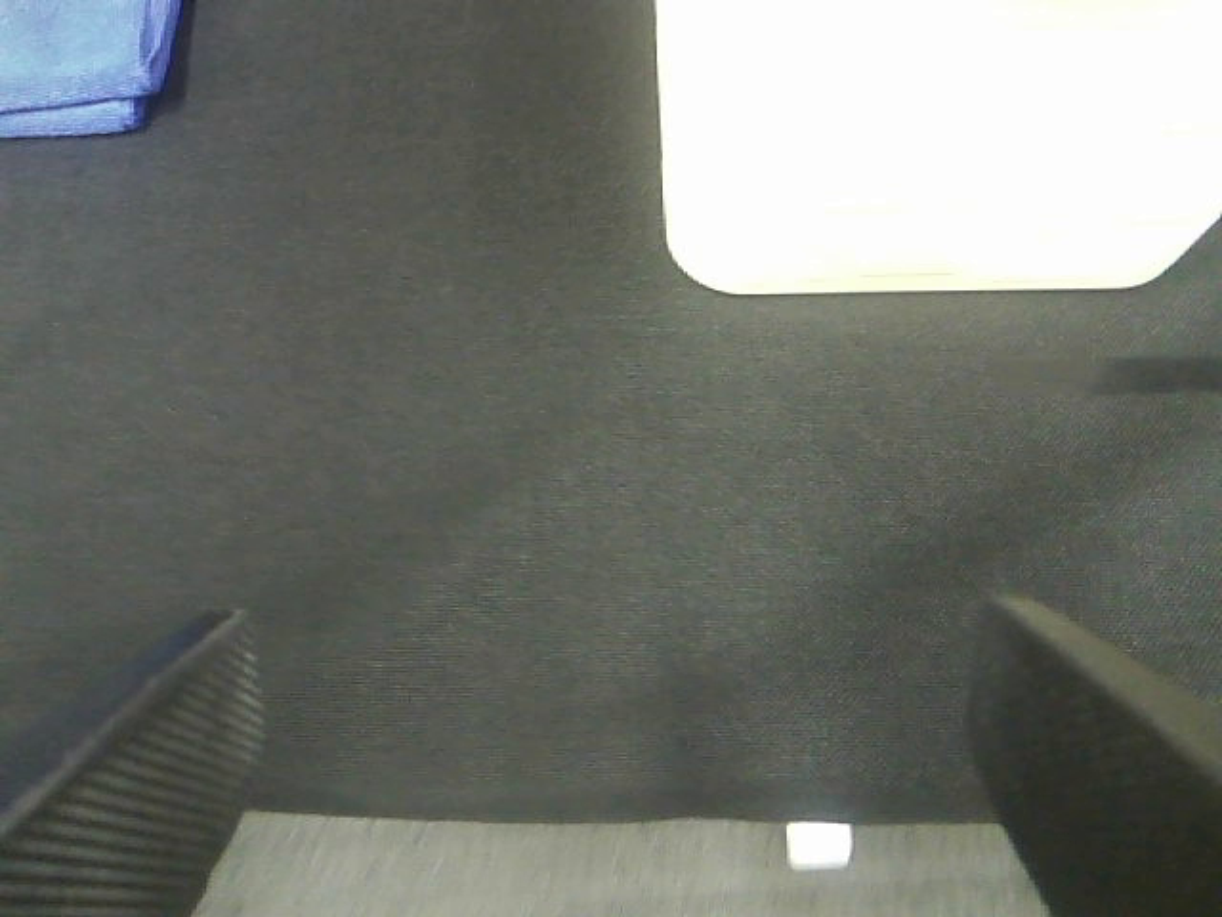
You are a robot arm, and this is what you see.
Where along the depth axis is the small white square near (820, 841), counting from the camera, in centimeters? Maybe 29.9 cm.
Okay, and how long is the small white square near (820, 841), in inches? It's about 0.8 in long.
